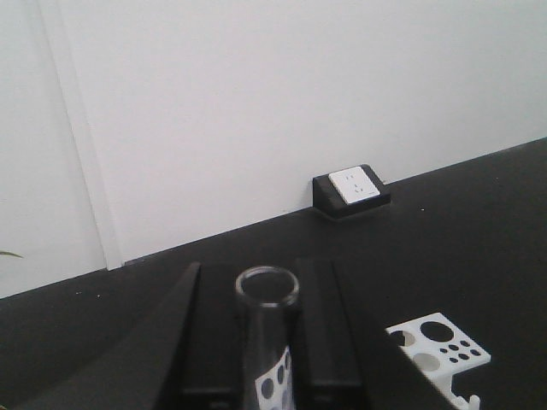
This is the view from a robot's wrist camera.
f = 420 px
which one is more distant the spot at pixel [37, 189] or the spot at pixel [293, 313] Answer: The farther one is the spot at pixel [37, 189].
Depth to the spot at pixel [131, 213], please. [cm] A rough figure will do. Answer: That's 76 cm.
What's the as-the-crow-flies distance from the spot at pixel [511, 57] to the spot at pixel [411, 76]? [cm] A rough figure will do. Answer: Just about 34 cm.
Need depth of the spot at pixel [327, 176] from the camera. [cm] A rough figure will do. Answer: 91 cm, roughly.
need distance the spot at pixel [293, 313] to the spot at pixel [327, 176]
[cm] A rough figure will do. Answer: Roughly 83 cm.
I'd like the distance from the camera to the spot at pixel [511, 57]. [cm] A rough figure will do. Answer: Close to 109 cm.
